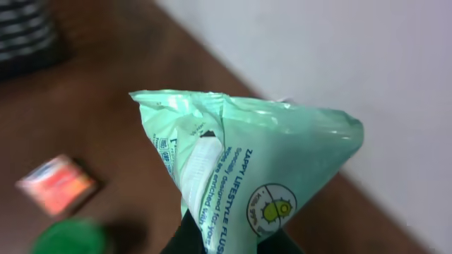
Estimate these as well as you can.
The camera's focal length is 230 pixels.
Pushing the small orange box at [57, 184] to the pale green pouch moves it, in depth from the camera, closer
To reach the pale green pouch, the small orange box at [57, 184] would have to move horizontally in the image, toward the right.
